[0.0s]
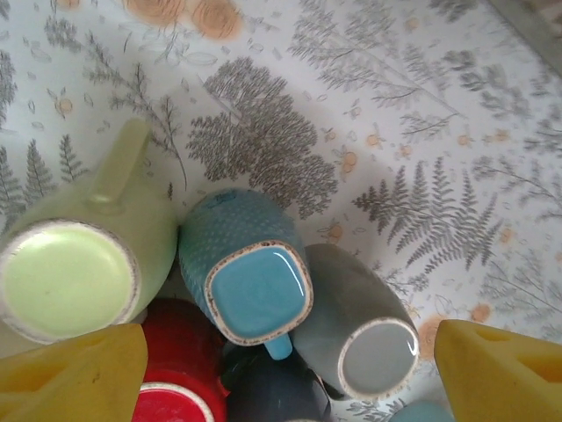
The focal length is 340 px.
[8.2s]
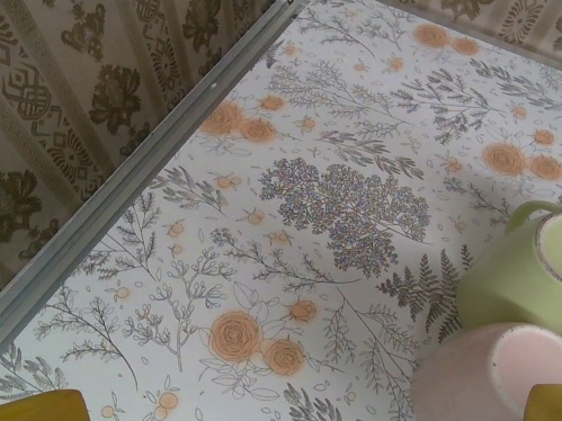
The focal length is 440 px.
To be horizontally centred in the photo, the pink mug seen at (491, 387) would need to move left.
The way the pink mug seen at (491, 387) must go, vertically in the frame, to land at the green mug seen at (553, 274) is up.
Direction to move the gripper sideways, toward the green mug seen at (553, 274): right.
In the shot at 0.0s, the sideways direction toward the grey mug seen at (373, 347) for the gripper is right.
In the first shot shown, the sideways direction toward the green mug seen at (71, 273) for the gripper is left.
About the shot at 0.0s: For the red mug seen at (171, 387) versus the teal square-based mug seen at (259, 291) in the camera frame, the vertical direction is down.
